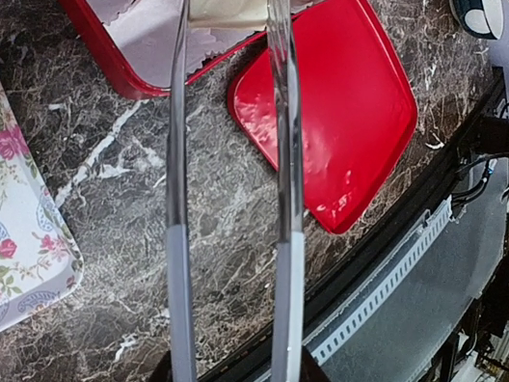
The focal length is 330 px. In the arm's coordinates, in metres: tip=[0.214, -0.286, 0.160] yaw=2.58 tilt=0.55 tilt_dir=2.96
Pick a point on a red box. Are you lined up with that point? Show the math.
Red box: at (116, 68)
Where the gripper would land: (129, 226)
Gap right in the picture ≈ -0.009 m
Gap up in the picture ≈ 0.098 m
Picture right, in the arm's axes = (cos(yaw), sin(yaw)) = (cos(2.58), sin(2.58)) = (-0.846, 0.533)
Picture up, in the arm's axes = (-sin(yaw), cos(yaw)) = (-0.533, -0.846)
Move = gap right × picture right + gap up × picture up = -0.009 × (-0.846, 0.533) + 0.098 × (-0.533, -0.846) = (-0.045, -0.088) m
Goal = tip + move = (0.214, -0.286) + (-0.045, -0.088) = (0.169, -0.374) m
Length of the move = √((-0.045)² + (-0.088)²) = 0.099 m
Lined up (within 0.02 m)? 0.099 ≥ 0.02, so no
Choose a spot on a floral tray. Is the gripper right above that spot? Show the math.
Floral tray: at (4, 257)
Where the gripper would land: (129, 226)
Gap right in the picture ≈ -0.089 m
Gap up in the picture ≈ -0.007 m
Picture right, in the arm's axes = (cos(yaw), sin(yaw)) = (cos(2.58), sin(2.58)) = (-0.846, 0.533)
Picture up, in the arm's axes = (-sin(yaw), cos(yaw)) = (-0.533, -0.846)
Move = gap right × picture right + gap up × picture up = -0.089 × (-0.846, 0.533) + (-0.007) × (-0.533, -0.846) = (0.079, -0.042) m
Goal = tip + move = (0.214, -0.286) + (0.079, -0.042) = (0.293, -0.328) m
Length of the move = √(0.079² + (-0.042)²) = 0.089 m
Lined up (within 0.02 m)? 0.089 ≥ 0.02, so no
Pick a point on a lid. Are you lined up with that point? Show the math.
Lid: at (358, 102)
Where the gripper would land: (129, 226)
Gap right in the picture ≈ 0.216 m
Gap up in the picture ≈ 0.084 m
Picture right, in the arm's axes = (cos(yaw), sin(yaw)) = (cos(2.58), sin(2.58)) = (-0.846, 0.533)
Picture up, in the arm's axes = (-sin(yaw), cos(yaw)) = (-0.533, -0.846)
Move = gap right × picture right + gap up × picture up = 0.216 × (-0.846, 0.533) + 0.084 × (-0.533, -0.846) = (-0.228, 0.044) m
Goal = tip + move = (0.214, -0.286) + (-0.228, 0.044) = (-0.014, -0.242) m
Length of the move = √((-0.228)² + 0.044²) = 0.232 m
Lined up (within 0.02 m)? 0.232 ≥ 0.02, so no
